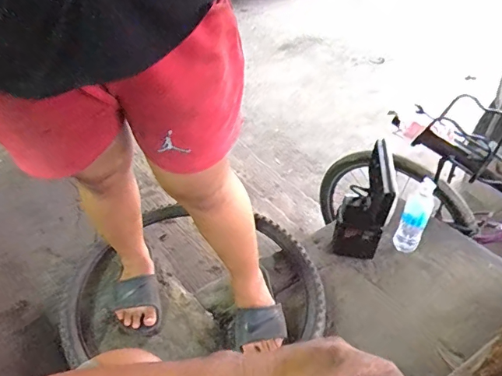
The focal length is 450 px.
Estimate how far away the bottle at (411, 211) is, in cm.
117.0
